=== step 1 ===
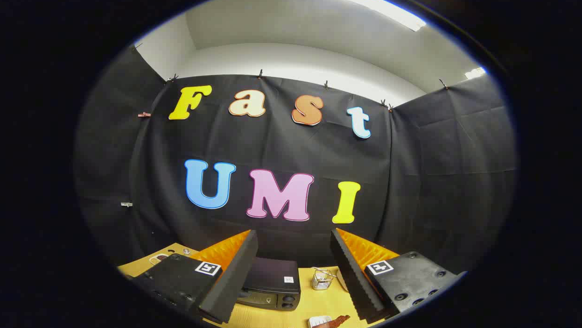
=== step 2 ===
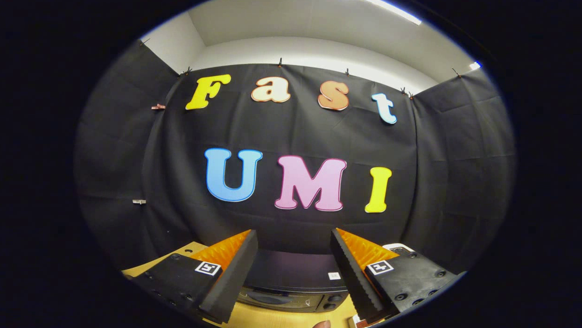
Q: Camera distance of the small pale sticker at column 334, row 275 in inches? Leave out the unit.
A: 11.7
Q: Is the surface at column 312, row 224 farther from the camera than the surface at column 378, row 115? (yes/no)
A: No.
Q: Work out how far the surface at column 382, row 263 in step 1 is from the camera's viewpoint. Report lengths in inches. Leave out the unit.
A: 2.3
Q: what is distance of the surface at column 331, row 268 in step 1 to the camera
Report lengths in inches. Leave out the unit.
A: 26.8
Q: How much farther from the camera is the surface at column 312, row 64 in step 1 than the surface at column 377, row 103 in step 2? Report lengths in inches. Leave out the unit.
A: 10.6
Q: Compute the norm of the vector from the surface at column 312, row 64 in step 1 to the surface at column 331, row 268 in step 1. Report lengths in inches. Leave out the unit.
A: 72.0
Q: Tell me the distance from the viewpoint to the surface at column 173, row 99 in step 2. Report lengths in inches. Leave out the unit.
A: 33.0
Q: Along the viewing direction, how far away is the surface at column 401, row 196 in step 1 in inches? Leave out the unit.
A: 32.1
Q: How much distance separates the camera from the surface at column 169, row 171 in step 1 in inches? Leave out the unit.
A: 29.8
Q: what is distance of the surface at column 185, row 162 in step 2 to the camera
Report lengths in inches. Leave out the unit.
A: 30.3
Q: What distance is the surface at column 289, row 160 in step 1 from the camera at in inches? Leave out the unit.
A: 33.9
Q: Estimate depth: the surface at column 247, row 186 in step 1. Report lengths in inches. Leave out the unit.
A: 31.7
